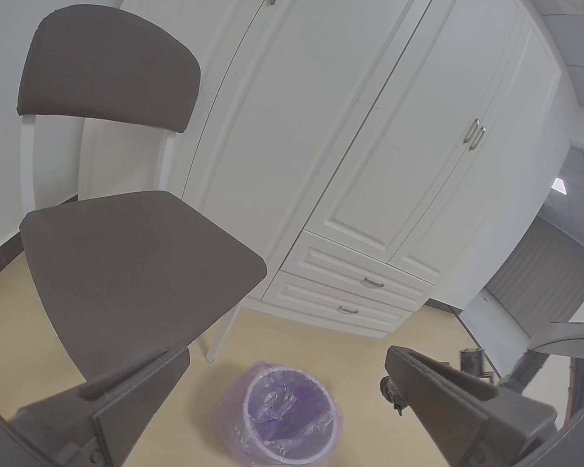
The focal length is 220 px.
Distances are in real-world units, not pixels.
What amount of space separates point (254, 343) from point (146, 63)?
898mm

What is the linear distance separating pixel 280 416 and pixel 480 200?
108.2 centimetres

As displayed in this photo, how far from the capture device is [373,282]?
2.894 feet

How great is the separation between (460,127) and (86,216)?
3.488ft

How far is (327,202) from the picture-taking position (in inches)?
27.45

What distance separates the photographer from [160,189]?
0.533 metres

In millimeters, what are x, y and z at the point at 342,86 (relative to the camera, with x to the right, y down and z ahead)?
(140, -407, 530)

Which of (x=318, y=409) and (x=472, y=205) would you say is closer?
(x=318, y=409)

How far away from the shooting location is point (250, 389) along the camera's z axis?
39.6 cm

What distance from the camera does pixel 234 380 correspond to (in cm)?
60.2

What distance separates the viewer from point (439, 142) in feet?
2.056

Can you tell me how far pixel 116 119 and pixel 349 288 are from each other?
3.074ft

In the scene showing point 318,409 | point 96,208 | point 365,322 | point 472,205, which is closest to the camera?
point 96,208

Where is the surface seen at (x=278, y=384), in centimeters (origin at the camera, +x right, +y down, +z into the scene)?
(-3.3, 38.4, 47.8)

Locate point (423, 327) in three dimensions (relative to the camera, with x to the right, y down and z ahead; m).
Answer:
(1.063, 0.740, 1.498)

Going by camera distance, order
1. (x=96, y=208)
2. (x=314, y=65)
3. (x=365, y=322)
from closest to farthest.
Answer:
1. (x=96, y=208)
2. (x=314, y=65)
3. (x=365, y=322)

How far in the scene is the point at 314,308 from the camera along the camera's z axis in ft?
3.063

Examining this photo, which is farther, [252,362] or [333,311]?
[333,311]

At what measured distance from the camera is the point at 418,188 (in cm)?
70.3

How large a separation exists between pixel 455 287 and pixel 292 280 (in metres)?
1.990

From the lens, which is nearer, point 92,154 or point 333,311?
point 92,154

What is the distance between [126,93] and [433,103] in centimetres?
81.3

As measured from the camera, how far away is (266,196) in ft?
2.185
